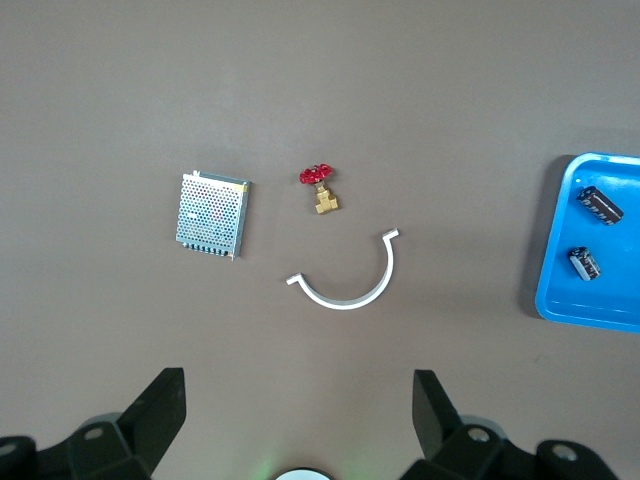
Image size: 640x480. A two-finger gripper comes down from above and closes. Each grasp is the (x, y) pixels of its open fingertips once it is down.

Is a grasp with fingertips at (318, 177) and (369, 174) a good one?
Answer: No

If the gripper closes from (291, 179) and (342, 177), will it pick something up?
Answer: Yes

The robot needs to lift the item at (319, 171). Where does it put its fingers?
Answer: [[312, 162], [321, 187]]

